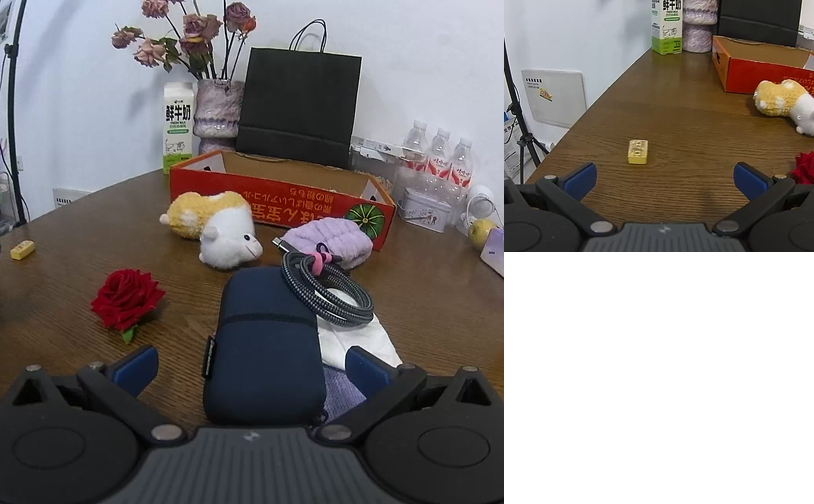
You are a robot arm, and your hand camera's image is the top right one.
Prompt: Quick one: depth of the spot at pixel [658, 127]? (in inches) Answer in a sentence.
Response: The spot at pixel [658, 127] sits 12.1 inches from the camera.

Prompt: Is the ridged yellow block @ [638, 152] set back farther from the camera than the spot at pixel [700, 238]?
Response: Yes.

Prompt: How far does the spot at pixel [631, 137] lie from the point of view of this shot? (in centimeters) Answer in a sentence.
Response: The depth of the spot at pixel [631, 137] is 28.7 centimeters.

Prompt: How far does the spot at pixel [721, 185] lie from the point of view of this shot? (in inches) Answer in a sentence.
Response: The spot at pixel [721, 185] is at a depth of 8.6 inches.

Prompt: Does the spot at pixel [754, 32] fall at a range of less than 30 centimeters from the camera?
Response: No.

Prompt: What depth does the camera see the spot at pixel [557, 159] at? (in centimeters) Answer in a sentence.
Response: From where the picture was taken, the spot at pixel [557, 159] is about 24.6 centimeters away.

